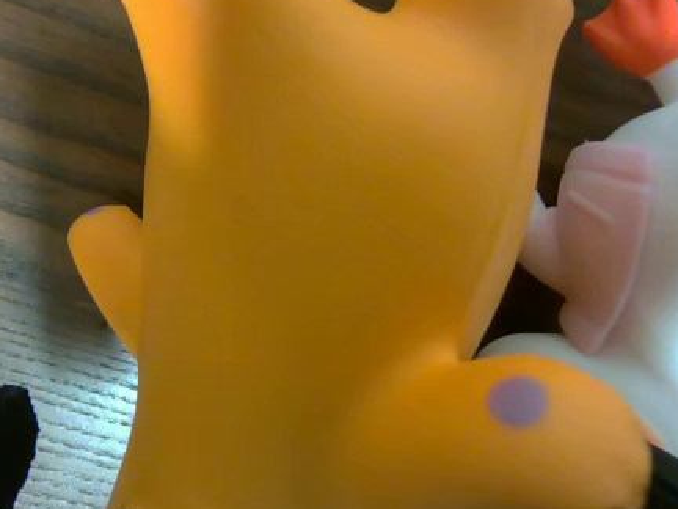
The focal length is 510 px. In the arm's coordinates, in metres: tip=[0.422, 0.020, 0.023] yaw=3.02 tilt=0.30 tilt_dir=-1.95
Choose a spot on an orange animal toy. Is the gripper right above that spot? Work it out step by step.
Orange animal toy: at (297, 289)
Spot straight below the gripper: (262, 415)
Offset right in the image: about 0.003 m
Offset up in the image: about 0.030 m
Image right, in the arm's axes = (cos(yaw), sin(yaw)) = (cos(3.02), sin(3.02)) = (-0.993, 0.121)
Image up, in the arm's axes = (-sin(yaw), cos(yaw)) = (-0.121, -0.993)
Move = offset right * image right + offset up * image up = 0.003 * (-0.993, 0.121) + 0.030 * (-0.121, -0.993) = (-0.007, -0.029) m
Goal = tip + move = (0.422, 0.020) + (-0.007, -0.029) = (0.415, -0.009) m
Length of the move = sqrt((-0.007)^2 + (-0.029)^2) = 0.030 m
Lined up (within 0.02 m)? 0.030 >= 0.02, so no
